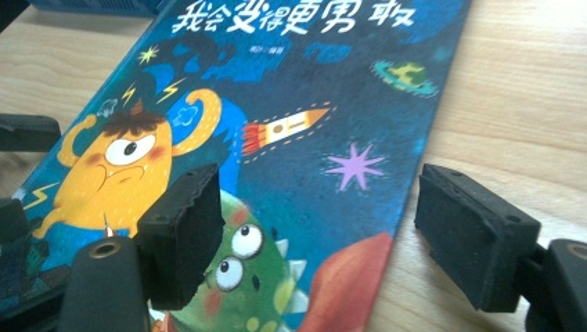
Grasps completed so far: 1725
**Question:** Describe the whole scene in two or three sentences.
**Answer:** A colourful children's picture book with Chinese writing lies on a light wood-grain surface. Its dark blue cover shows a yellow one-eyed monster, a green creature, a rocket and a purple star. Black gripper parts reach into the view from the sides.

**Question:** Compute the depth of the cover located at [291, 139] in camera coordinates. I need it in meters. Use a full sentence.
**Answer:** The depth at the cover located at [291, 139] is 0.131m.

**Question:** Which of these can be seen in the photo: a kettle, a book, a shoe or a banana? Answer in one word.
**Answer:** Book

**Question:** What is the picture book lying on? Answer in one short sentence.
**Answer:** It is lying on a light wood-grain surface.

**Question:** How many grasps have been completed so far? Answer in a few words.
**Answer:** 1725 grasps

